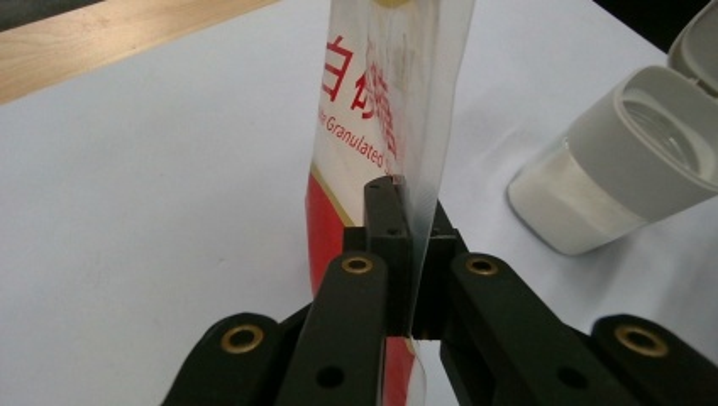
How far apart are the point at <26, 136> and the point at <119, 49> in real space, point to point? [cm] Answer in JSON.
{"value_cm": 10.4}
How much distance separates the camera from the point at <26, 136>? [cm] Answer in JSON.
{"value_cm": 21.4}
What's the distance between the point at <99, 39> and the point at <243, 335>? [cm] Answer in JSON.
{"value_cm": 32.1}
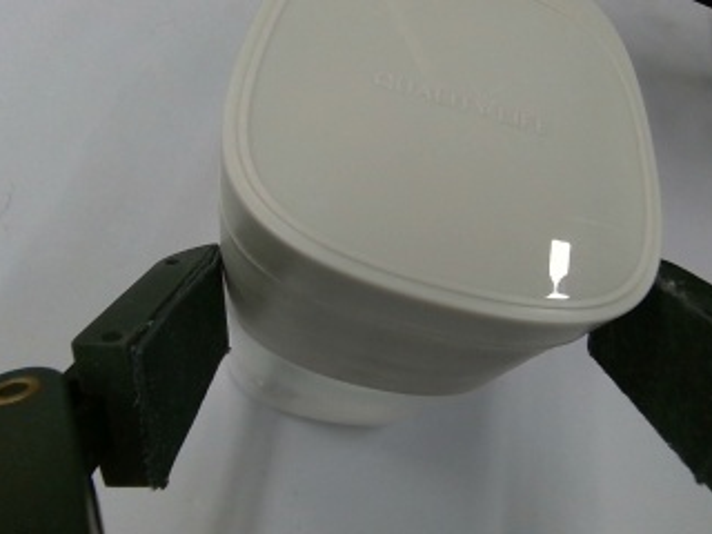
How far apart are the cream lid at <439, 167> and the point at <334, 463> in real space, point to point? [cm] Answer in JSON.
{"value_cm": 11.9}
How much distance separates the camera from the cream lid at <439, 167>? [cm] Answer in JSON.
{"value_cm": 7.4}
What's the distance between the point at <348, 143> and the point at <668, 305>? [cm] Answer in JSON.
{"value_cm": 5.8}
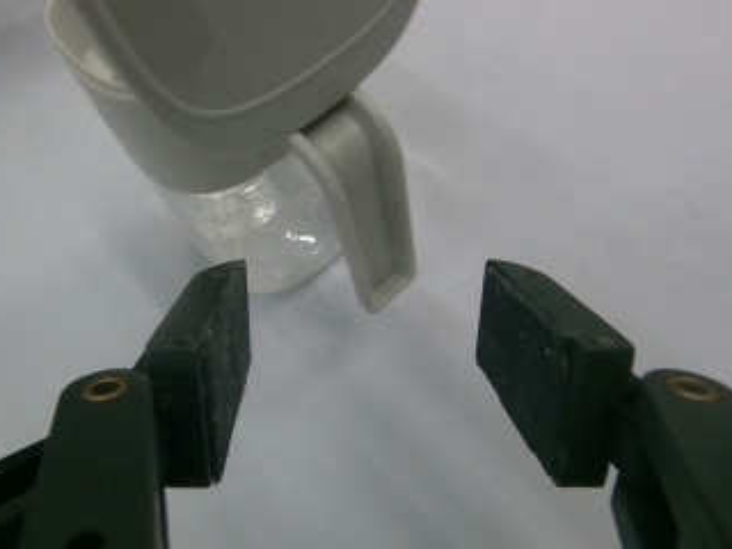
How far apart are the point at <689, 282> and the point at <479, 37> in real space, point to point? [cm] Answer in JSON.
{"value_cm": 16.0}
How much distance separates the camera from the point at <156, 227>? [cm] Answer in JSON.
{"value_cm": 22.3}
What's the distance between the point at <92, 394> and the point at <261, 442>? [cm] Answer in JSON.
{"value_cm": 11.6}
